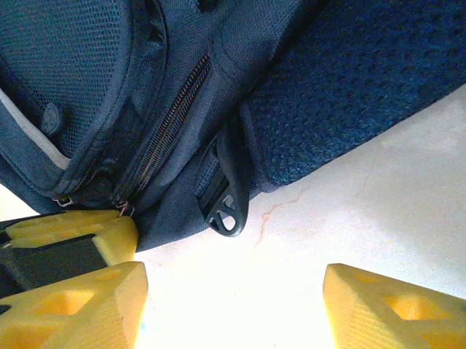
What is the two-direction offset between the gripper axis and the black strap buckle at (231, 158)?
Left by 2 millimeters; up by 30 millimeters.
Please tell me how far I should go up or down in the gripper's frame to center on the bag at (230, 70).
Up by 60 millimeters.
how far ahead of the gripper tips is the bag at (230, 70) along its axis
37 millimeters.
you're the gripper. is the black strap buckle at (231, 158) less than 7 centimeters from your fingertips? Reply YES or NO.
YES.
